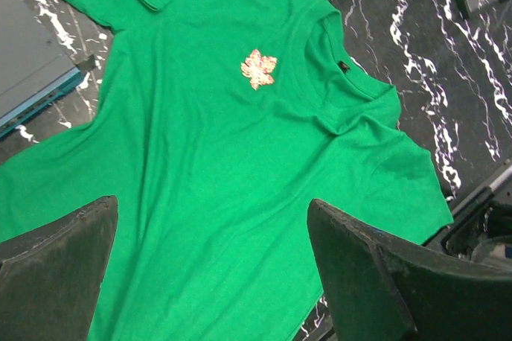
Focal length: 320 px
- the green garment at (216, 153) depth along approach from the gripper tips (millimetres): 172
